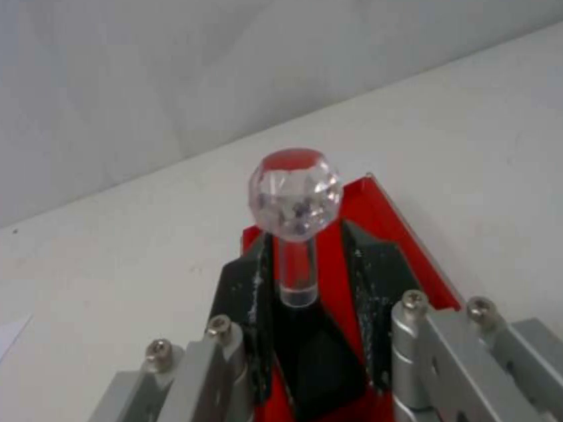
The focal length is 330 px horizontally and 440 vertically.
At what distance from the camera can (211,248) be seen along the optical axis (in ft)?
0.787

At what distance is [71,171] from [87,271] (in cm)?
18.5

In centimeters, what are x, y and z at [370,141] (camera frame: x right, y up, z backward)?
(7.7, 4.5, -27.6)

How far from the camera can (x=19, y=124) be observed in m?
0.392

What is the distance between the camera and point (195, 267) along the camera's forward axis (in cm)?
23.0

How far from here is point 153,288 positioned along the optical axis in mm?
227

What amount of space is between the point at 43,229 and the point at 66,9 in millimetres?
191

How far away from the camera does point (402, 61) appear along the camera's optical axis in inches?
13.28

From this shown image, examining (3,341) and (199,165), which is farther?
(199,165)

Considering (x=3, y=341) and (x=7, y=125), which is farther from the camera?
(x=7, y=125)

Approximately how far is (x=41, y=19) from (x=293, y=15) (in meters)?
0.269

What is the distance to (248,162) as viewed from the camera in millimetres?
331

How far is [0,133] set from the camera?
398 mm

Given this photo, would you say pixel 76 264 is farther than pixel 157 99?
No

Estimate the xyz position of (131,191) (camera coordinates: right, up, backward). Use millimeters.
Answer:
(-174, 17, -381)

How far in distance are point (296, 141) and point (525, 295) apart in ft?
0.760

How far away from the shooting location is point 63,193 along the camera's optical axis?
425 mm
